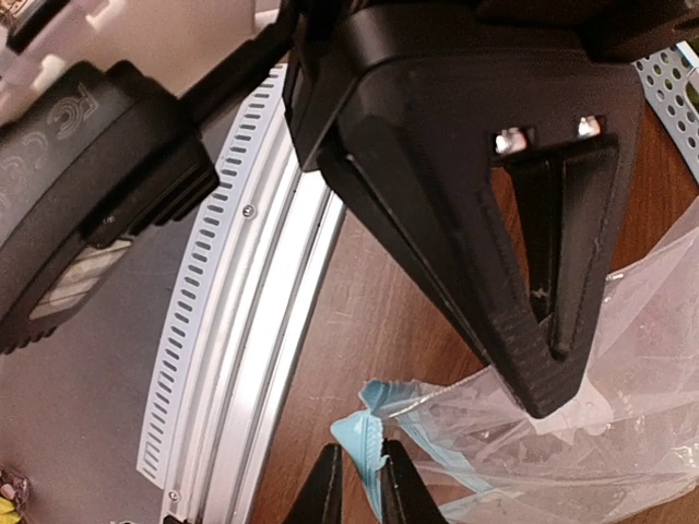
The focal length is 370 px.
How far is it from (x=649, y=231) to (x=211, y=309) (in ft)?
1.148

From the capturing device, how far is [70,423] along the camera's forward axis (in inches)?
12.57

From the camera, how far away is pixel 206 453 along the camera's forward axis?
0.272m

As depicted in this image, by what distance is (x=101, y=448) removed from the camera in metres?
0.303

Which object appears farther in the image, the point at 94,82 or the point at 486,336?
the point at 486,336

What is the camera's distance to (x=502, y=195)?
246 millimetres

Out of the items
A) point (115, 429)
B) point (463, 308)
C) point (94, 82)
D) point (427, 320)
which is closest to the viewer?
point (94, 82)

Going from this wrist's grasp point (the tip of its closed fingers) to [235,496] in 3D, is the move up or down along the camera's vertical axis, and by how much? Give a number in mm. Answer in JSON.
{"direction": "down", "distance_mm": 148}

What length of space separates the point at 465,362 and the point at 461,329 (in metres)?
0.178

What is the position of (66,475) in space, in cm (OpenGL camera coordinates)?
(-36.8, -27.5, -31.5)

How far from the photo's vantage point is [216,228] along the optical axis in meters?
0.297

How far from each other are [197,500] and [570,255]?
35.2 cm

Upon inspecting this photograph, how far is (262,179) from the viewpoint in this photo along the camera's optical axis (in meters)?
0.293

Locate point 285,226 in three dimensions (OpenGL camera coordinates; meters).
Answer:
(-0.053, 0.025, -0.282)

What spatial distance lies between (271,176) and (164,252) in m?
0.124

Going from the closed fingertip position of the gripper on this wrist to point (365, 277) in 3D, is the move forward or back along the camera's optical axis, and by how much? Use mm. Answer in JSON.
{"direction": "forward", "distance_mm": 170}

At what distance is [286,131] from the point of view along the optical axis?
0.967 ft

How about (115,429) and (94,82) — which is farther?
(115,429)

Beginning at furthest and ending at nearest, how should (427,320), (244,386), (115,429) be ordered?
(115,429) → (244,386) → (427,320)

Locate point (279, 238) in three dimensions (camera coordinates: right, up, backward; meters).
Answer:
(-0.058, 0.016, -0.282)

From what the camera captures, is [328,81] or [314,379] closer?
[328,81]

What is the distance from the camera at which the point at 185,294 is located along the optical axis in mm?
297

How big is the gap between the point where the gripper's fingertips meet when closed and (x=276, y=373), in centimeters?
18.8

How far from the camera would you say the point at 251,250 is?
286mm

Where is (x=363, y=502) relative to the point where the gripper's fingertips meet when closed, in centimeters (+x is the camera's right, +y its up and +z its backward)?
(0.5, -12.8, -14.5)

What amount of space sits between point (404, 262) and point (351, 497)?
0.787ft

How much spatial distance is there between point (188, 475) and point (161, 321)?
0.144 metres
